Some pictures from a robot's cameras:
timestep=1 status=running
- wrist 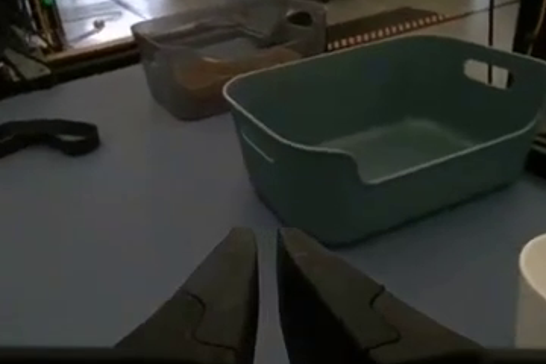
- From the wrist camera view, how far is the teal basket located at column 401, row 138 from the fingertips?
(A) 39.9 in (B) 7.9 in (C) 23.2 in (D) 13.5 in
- (D)
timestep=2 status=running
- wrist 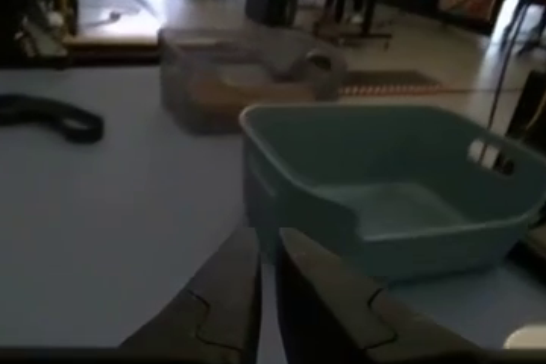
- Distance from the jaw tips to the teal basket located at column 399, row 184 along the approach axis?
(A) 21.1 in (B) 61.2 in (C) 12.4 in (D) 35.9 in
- (C)
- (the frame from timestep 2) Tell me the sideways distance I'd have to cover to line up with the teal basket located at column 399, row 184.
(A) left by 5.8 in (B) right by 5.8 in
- (B)
